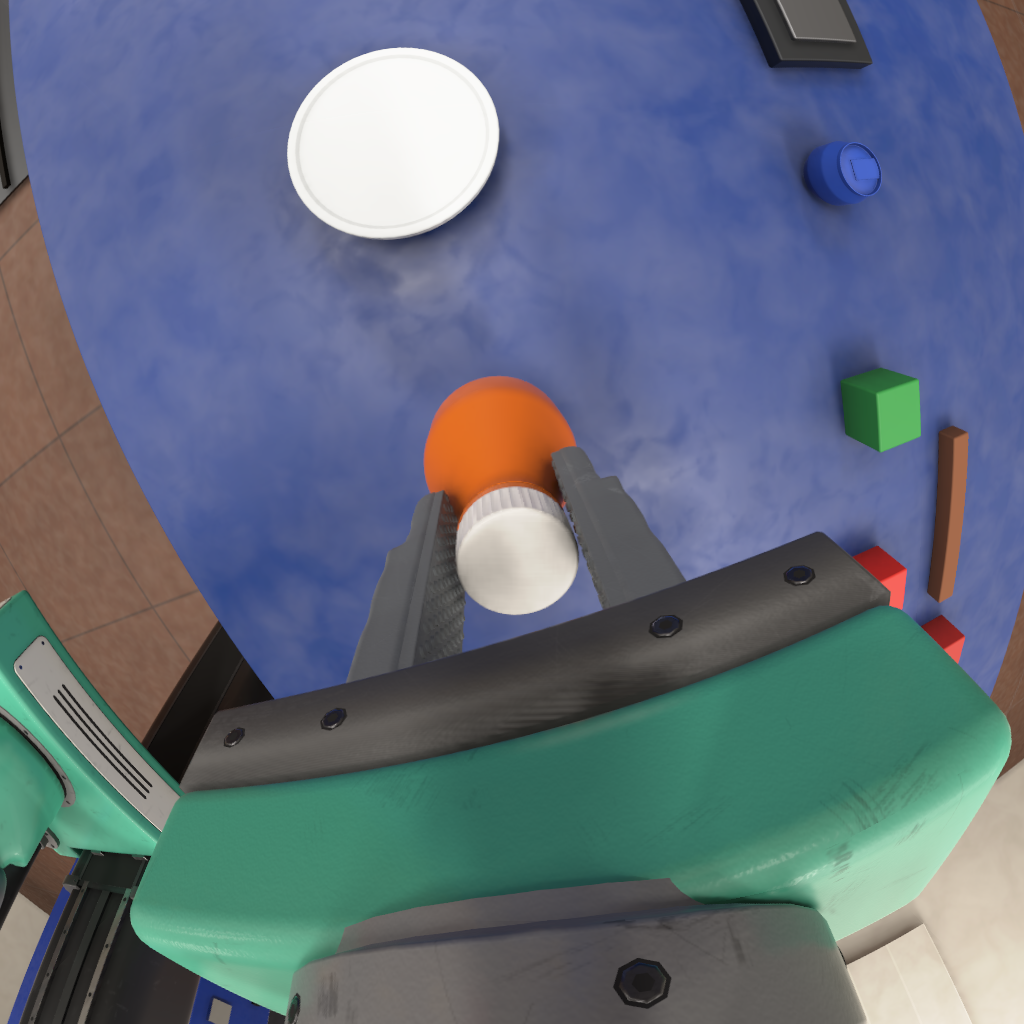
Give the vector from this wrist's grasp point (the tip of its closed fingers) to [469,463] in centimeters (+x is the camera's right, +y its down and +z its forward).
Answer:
(-1.3, -1.2, -0.9)

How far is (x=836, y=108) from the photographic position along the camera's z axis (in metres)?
0.239

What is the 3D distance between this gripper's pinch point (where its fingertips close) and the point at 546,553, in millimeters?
49

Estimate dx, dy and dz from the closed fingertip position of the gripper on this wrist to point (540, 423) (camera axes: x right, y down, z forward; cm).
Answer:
(1.2, -2.9, 0.8)

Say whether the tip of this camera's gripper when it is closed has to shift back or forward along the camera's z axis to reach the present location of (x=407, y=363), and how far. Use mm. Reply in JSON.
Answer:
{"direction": "forward", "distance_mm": 123}

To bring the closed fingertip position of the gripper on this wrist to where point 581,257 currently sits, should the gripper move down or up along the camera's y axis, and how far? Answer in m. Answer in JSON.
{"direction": "up", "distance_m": 0.150}

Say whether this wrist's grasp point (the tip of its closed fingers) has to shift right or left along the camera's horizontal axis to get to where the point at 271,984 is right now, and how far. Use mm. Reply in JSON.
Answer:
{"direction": "left", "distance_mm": 29}

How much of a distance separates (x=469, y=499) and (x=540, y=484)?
0.024 m

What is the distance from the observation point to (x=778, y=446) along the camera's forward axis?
0.343m

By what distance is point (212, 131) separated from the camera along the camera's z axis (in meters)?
0.233

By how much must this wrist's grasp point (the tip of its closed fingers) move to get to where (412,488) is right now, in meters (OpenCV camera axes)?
(-0.065, -0.012, 0.156)

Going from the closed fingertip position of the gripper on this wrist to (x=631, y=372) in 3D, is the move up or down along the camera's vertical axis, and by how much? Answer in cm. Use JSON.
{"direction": "up", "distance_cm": 8.5}

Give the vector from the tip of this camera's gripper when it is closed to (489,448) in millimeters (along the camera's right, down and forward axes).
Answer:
(-6, -18, -9)

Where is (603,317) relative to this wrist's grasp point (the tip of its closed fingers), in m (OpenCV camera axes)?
(0.058, -0.116, 0.117)

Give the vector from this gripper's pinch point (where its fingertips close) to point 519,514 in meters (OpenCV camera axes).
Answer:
(0.003, 0.005, -0.051)

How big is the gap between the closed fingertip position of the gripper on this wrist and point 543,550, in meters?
0.049

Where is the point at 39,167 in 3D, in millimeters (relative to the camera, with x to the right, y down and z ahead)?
(-361, -263, 215)

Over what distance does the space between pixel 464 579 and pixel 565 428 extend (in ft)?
0.296

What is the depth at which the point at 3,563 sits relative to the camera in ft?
4.088

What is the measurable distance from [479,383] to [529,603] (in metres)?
0.113
